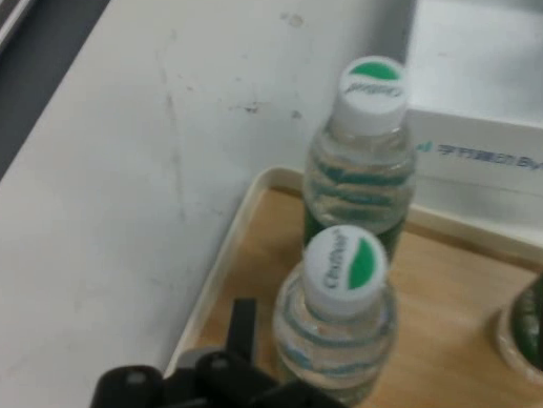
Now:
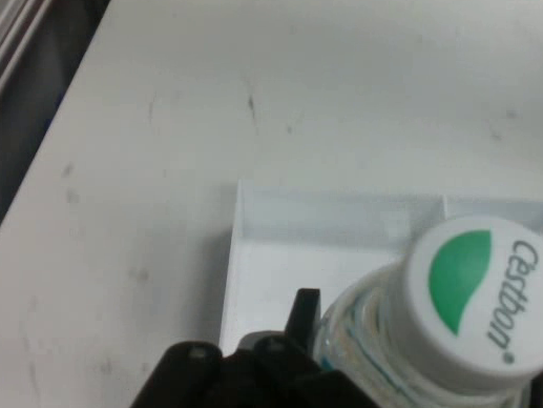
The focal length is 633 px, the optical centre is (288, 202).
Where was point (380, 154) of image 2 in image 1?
out of view
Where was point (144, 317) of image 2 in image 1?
[286, 56]
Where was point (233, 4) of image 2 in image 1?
out of view
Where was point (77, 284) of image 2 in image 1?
[211, 16]
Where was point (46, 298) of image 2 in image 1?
[177, 25]
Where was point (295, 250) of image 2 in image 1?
[468, 6]
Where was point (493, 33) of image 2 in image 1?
out of view
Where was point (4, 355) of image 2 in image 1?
[129, 77]
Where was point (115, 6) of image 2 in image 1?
out of view
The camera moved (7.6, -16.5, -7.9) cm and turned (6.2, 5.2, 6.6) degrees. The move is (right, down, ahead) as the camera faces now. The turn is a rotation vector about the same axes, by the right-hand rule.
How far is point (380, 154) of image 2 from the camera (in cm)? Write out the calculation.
Same point in image 1: out of view, so can't triangulate
Estimated depth ≈ 69.9 cm
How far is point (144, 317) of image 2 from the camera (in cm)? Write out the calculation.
Same point in image 1: (286, 56)
Lens distortion: small
With the camera's turn undone = (286, 56) rotated by (-6.2, -5.2, -6.6) degrees = (216, 130)
Disparity in y = 130 - 317 = -187 px
Pixels from centre = 130 - 202 = -72 px
Depth = (focal length · move down - pixels from centre · move ahead) / disparity = (633 · (-16.5) - (-72) · (-7.9)) / (-187) = (-10444.5 - 568.8) / (-187) = -11013.3 / (-187) = 58.9 cm
